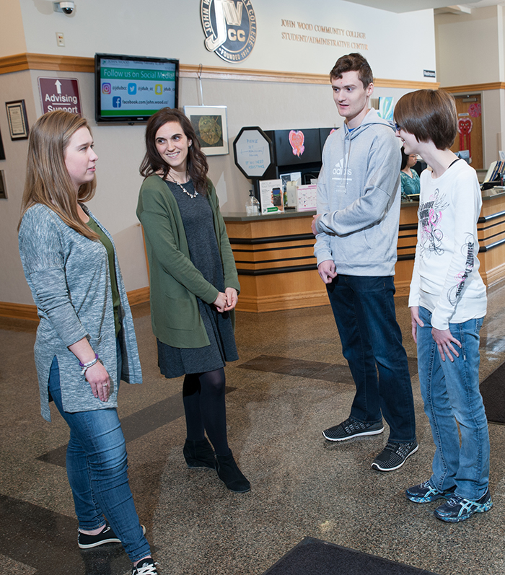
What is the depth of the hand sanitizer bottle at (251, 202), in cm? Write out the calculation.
Edge pixels: (252, 189), (252, 215)
Physical size ≈ 25.1 cm
Size in the image = 215 - 189 = 26 px
Focal length ≈ 590 px
Distance = focal length × physical size / size in the image = 590 × 25.1 / 26 = 569.6 cm
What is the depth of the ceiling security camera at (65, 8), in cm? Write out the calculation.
Edge pixels: (53, 7), (74, 7)
Physical size ≈ 20.0 cm
Size in the image = 74 - 53 = 21 px
Distance = focal length × physical size / size in the image = 590 × 20.0 / 21 = 561.9 cm
